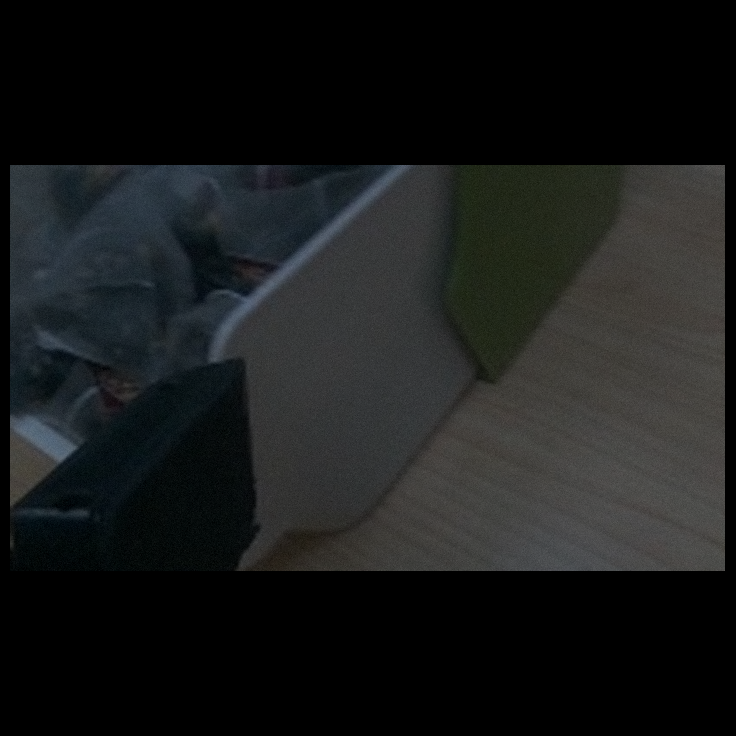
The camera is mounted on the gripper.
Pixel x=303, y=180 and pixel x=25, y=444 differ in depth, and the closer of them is pixel x=303, y=180.
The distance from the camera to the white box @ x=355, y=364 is 201 millimetres.
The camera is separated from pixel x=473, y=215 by 211 millimetres.
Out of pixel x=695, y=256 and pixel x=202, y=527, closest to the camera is pixel x=202, y=527.
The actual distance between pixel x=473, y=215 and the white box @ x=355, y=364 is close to 54 millimetres.
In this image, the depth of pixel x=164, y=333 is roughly 201 millimetres.
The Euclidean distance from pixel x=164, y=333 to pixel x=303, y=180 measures 53 millimetres.
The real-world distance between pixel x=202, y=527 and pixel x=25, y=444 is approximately 233 millimetres.
